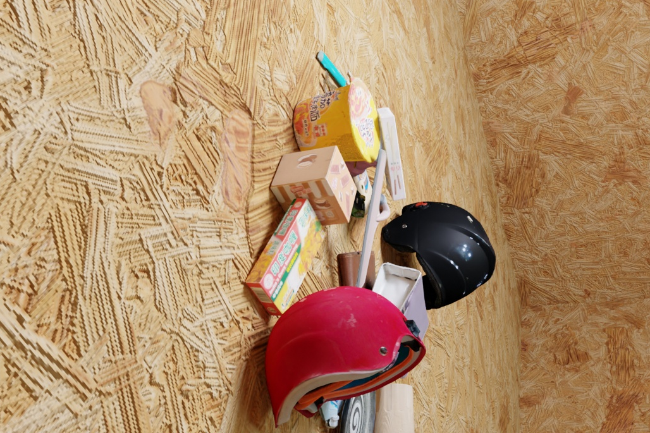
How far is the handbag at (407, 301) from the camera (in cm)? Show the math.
Endpoints: (377, 270), (428, 326)
Actual size ≈ 14.5 cm
Size in pixels = √((428 − 377)² + (326 − 270)²) = 76 px
Focal length ≈ 580 px
Depth = focal length × actual size / size in pixels = 580 × 14.5 / 76 = 110.7 cm
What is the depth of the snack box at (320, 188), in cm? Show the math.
Endpoints: (270, 189), (357, 189)
Actual size ≈ 13.2 cm
Size in pixels = 357 − 270 = 87 px
Depth = focal length × actual size / size in pixels = 580 × 13.2 / 87 = 88.0 cm
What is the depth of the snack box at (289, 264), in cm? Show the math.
Endpoints: (314, 212), (261, 304)
Actual size ≈ 15.1 cm
Size in pixels = √((314 − 261)² + (304 − 212)²) = 106 px
Depth = focal length × actual size / size in pixels = 580 × 15.1 / 106 = 82.6 cm
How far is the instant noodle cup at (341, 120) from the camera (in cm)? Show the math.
Endpoints: (292, 120), (378, 120)
Actual size ≈ 14.5 cm
Size in pixels = 378 − 292 = 86 px
Depth = focal length × actual size / size in pixels = 580 × 14.5 / 86 = 97.8 cm
